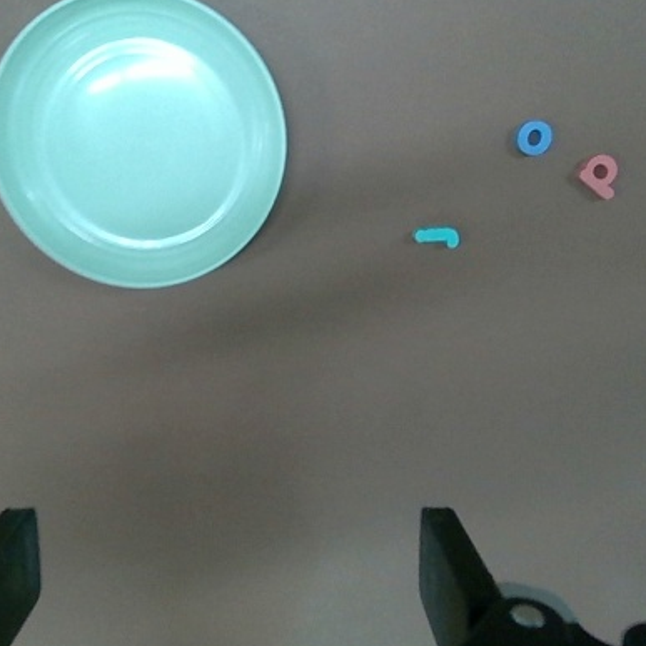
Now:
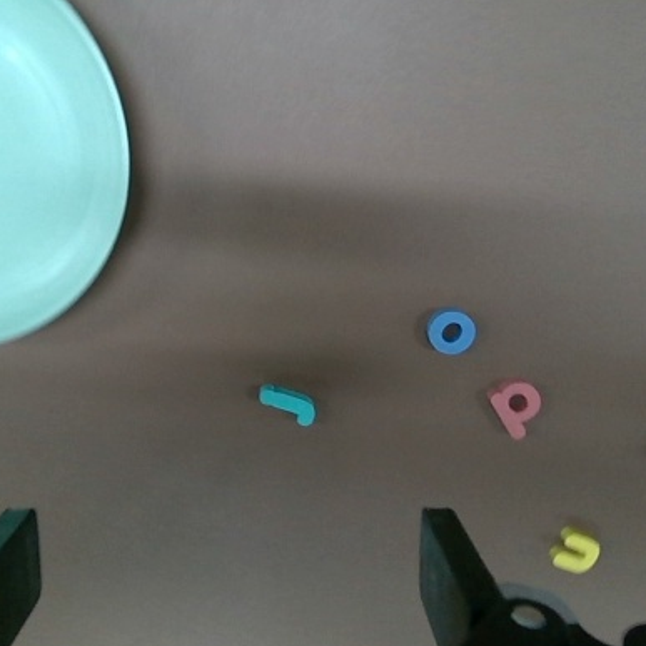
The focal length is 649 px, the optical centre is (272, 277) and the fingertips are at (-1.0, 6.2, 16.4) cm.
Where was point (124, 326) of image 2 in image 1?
[302, 223]
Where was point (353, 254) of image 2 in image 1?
[445, 108]
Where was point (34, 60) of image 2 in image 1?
[189, 58]
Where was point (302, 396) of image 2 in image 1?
[445, 226]
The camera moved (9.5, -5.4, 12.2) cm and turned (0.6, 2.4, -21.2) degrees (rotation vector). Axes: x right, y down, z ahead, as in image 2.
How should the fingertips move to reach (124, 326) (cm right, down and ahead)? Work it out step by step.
In image 1: (302, 223)
Lens distortion: small
With the camera's turn undone = (302, 223) rotated by (-0.6, -2.4, 21.2) degrees = (292, 239)
Disparity in x = 292 - 124 = 168 px
Pixels from centre = 292 - 272 = 20 px
Depth = (focal length * move right - pixels from centre * move ahead) / disparity = (649 * 9.5 - 20 * 12.2) / 168 = (6165.5 - 244) / 168 = 5921.5 / 168 = 35.2 cm
Right of the camera = (x - centre x) * depth / focal length = (124 - 272) * 35.2 / 649 = -8.0 cm
Down from the camera = (y - centre y) * depth / focal length = (326 - 277) * 35.2 / 649 = 2.7 cm
Offset = (right, down, depth) - fingertips = (-8.0, 2.7, 35.2) - (-1.0, 6.2, 16.4) = (-7.0, -3.5, 18.8) cm
Would the fingertips close on that exact spot? no
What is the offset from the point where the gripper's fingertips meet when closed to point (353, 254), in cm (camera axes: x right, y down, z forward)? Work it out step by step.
In image 1: (445, 108)
Lens distortion: small
With the camera's turn undone = (445, 108) rotated by (-0.6, -2.4, 21.2) degrees = (464, 185)
Disparity in x = 464 - 353 = 111 px
Pixels from centre = 464 - 272 = 192 px
Depth = (focal length * move right - pixels from centre * move ahead) / disparity = (649 * 9.5 - 192 * 12.2) / 111 = (6165.5 - 2342.4) / 111 = 3823.1 / 111 = 34.4 cm
Right of the camera = (x - centre x) * depth / focal length = (353 - 272) * 34.4 / 649 = 4.3 cm
Down from the camera = (y - centre y) * depth / focal length = (254 - 277) * 34.4 / 649 = -1.2 cm
Offset = (right, down, depth) - fingertips = (4.3, -1.2, 34.4) - (-1.0, 6.2, 16.4) = (5.3, -7.4, 18.0) cm
Would the fingertips close on that exact spot? no
